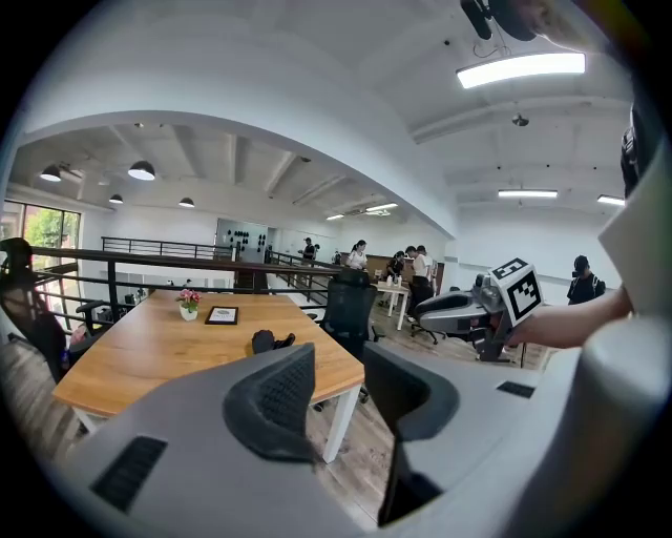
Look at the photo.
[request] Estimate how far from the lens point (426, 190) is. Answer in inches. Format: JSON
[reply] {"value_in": 102.6}
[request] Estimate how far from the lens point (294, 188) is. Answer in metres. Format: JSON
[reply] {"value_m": 5.100}
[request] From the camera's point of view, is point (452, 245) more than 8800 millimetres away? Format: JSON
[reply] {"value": false}
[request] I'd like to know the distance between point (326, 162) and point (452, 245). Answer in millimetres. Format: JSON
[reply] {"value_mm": 4240}
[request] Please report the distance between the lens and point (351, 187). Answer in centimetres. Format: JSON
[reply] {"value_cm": 453.6}
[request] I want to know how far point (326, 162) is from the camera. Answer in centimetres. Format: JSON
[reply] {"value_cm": 150.1}
